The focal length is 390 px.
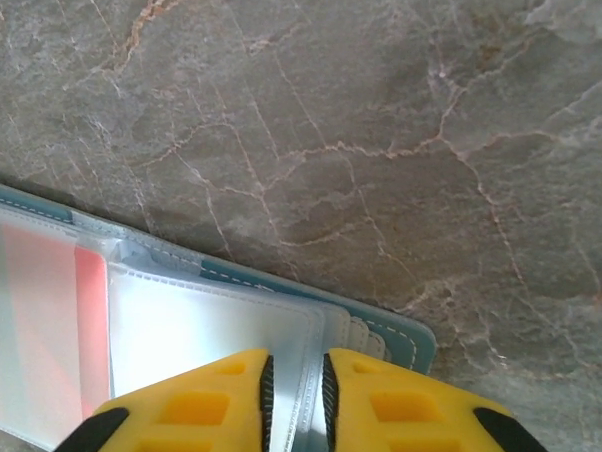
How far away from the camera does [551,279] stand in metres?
0.075

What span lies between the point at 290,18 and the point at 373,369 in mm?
71

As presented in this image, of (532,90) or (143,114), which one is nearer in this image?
(532,90)

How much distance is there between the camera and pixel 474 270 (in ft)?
0.262

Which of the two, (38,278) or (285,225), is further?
(38,278)

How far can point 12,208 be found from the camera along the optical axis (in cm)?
11.4

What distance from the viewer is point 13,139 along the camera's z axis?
0.111 metres

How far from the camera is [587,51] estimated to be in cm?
6.2

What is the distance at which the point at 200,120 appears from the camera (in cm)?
8.9

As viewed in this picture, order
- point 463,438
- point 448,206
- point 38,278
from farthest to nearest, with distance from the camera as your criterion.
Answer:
point 38,278 → point 448,206 → point 463,438

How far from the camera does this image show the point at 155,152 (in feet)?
0.315

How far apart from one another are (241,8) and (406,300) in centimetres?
7.1

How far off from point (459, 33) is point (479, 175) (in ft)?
0.084

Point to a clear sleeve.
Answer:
(203, 331)

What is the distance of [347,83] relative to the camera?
7.6 centimetres

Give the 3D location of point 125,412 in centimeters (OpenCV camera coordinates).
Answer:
(-2.8, 3.0, 6.3)

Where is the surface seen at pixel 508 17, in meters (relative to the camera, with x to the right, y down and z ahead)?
(0.035, -0.035, 0.064)

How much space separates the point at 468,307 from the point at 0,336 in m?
0.143
